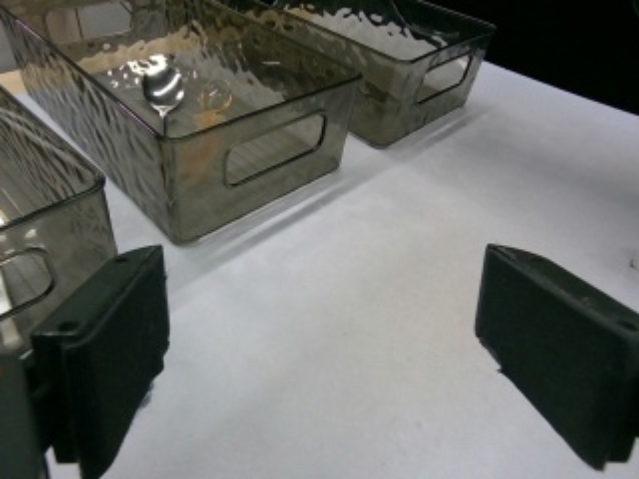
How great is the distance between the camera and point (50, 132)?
20.3 cm

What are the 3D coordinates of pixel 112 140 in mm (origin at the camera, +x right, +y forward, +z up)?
(-128, 260, 61)

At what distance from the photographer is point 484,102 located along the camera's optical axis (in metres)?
0.474

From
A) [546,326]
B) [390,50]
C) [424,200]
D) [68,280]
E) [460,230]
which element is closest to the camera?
[546,326]

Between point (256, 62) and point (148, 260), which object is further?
point (256, 62)

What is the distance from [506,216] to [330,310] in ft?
0.549

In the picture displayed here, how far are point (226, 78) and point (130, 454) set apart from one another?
0.333 metres

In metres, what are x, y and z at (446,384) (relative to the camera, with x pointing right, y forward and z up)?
(0.063, 0.221, -0.073)

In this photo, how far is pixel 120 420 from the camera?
70mm

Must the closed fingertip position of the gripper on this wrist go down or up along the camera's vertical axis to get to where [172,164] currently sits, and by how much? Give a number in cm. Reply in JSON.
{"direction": "up", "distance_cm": 4.6}

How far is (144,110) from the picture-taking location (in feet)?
1.198

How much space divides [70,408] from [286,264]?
20.5 centimetres

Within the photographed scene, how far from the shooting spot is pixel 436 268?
0.280m

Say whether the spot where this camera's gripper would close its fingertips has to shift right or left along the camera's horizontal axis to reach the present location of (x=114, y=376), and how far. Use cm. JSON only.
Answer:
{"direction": "left", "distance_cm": 3.5}

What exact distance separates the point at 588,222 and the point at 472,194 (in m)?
0.087

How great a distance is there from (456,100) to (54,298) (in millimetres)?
384

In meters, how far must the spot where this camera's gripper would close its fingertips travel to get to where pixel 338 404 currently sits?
0.115

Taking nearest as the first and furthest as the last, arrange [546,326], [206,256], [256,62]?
[546,326] → [206,256] → [256,62]

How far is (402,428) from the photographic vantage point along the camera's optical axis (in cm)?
20.1

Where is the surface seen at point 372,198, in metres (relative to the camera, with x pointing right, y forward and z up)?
(0.038, 0.324, 0.030)

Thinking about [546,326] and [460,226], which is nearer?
[546,326]

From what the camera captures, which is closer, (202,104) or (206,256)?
(206,256)

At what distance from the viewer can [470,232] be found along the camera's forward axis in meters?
0.312

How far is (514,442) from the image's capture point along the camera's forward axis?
205 mm

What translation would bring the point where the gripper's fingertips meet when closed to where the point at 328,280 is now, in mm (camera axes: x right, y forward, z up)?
(3, 146, -17)

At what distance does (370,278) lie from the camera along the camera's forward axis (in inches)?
10.46
